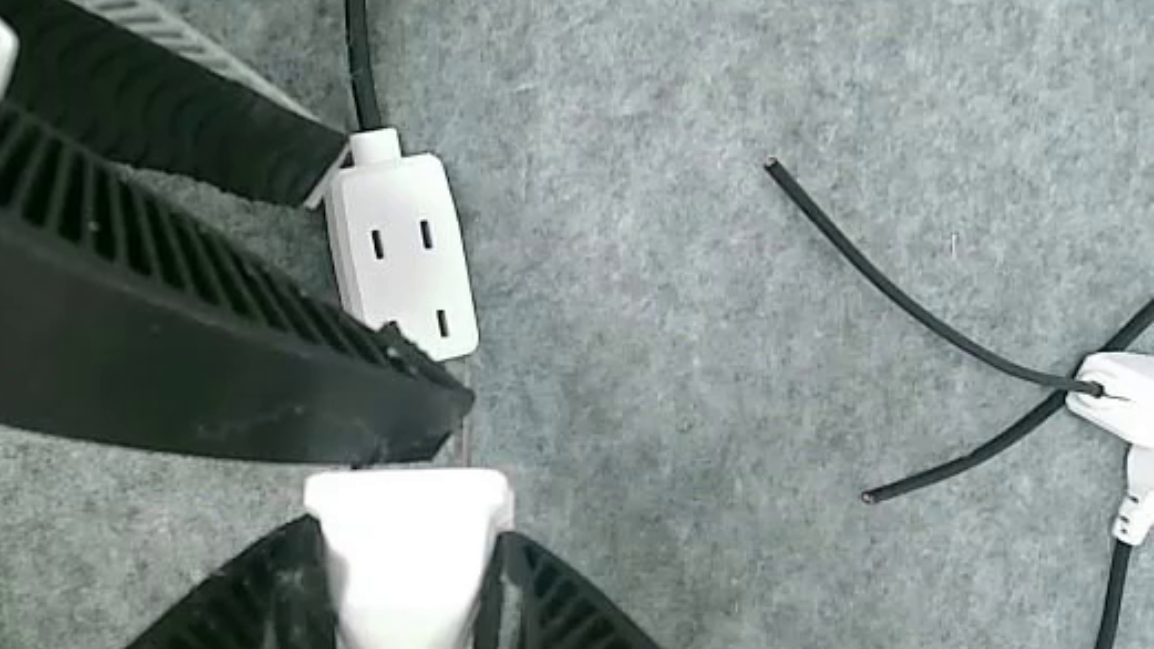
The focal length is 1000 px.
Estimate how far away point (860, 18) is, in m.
0.269
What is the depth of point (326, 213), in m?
0.245
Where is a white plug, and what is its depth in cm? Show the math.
Location: (393, 222)
Edges: (333, 260), (461, 235)
Size in the image = sqrt((461 - 333)^2 + (260 - 235)^2) = 130 px
Actual size ≈ 3.2 cm
Distance = focal length * actual size / size in the image = 1000 * 3.2 / 130 = 24.6 cm
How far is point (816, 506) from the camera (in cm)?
30.2
